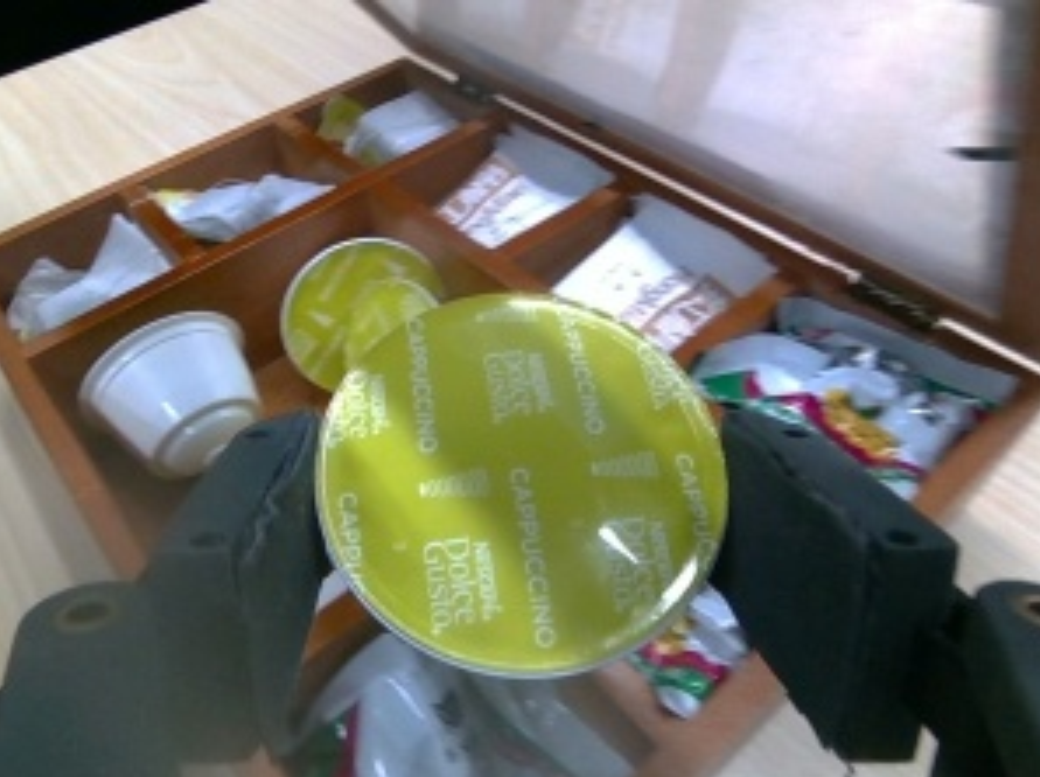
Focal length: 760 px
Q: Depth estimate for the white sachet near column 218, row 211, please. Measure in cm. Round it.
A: Roughly 25cm from the viewpoint.
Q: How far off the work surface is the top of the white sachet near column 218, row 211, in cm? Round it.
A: It reaches 5cm.
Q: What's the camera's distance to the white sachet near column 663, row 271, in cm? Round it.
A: 23cm, roughly.
